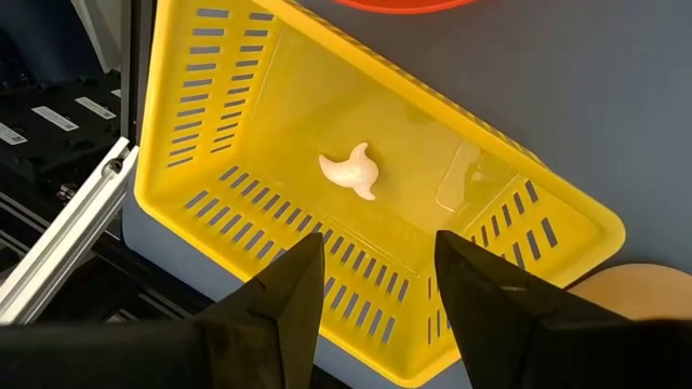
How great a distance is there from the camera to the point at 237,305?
2.46 inches

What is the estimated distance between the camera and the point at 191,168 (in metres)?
0.17

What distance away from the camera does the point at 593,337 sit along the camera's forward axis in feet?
0.16

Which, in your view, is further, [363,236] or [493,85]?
[363,236]

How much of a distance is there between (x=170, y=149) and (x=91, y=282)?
172mm

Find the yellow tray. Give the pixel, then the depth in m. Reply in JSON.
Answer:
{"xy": [205, 129], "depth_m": 0.162}

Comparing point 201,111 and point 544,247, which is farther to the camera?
point 201,111

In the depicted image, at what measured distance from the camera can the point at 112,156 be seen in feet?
0.74

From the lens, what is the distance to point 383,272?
0.609 ft

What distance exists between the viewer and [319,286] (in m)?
0.09

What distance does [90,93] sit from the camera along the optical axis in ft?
1.28

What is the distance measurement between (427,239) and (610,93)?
9.6 centimetres

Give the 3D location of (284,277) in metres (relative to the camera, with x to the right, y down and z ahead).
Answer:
(-0.012, 0.018, 0.074)

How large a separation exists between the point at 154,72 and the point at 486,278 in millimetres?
123

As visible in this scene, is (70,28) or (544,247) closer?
(544,247)

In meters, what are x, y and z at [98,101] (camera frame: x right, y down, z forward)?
(-0.272, -0.103, 0.388)

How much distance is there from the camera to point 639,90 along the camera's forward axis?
0.400 ft

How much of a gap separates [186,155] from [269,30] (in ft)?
0.22
